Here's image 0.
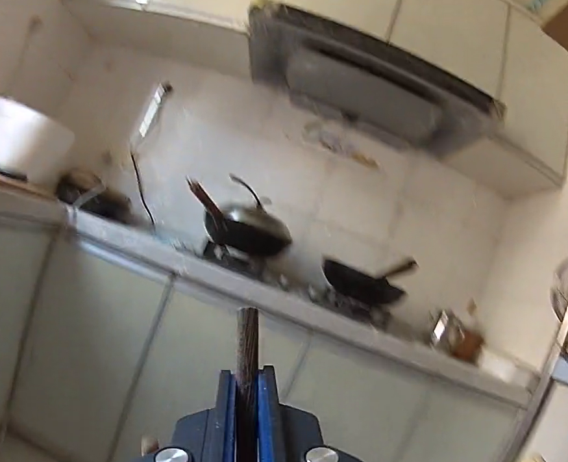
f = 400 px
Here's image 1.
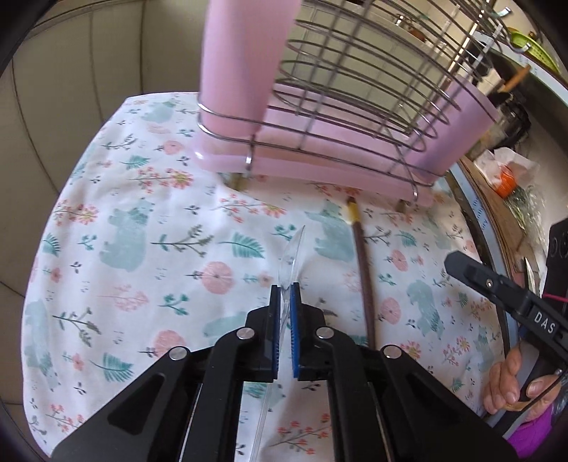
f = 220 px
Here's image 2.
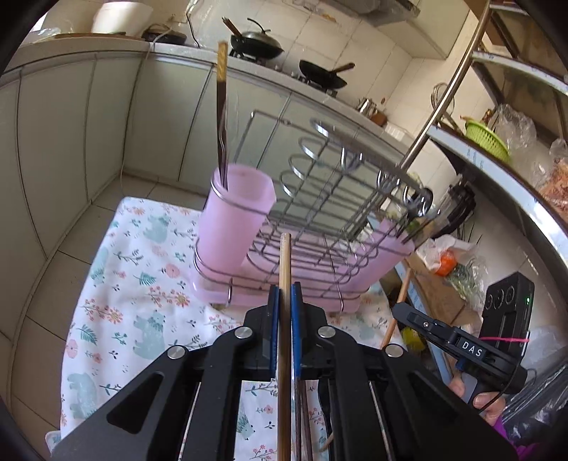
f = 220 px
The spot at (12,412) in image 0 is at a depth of 0.94 m.
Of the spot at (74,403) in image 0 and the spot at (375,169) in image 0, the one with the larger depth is the spot at (375,169) in image 0.
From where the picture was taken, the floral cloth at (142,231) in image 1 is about 0.14 m away.
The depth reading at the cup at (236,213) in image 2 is 0.18 m.
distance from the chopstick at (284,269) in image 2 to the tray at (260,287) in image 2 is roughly 0.15 m
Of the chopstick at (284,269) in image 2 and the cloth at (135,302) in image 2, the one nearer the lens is the chopstick.
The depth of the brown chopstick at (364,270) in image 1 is 0.17 m.
